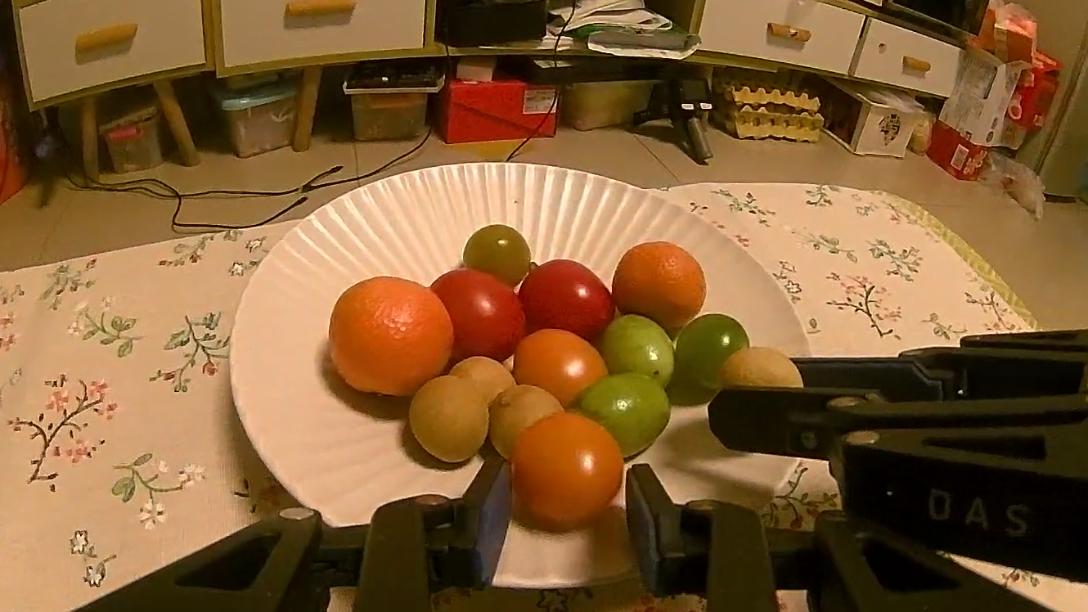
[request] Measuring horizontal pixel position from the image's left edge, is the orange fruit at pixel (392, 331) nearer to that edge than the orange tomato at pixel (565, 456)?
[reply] yes
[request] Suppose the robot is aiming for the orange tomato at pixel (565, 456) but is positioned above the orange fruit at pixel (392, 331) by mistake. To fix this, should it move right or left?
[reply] right
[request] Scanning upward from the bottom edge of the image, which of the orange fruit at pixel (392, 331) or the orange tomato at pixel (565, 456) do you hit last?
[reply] the orange fruit
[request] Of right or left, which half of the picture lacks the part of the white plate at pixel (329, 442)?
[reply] right
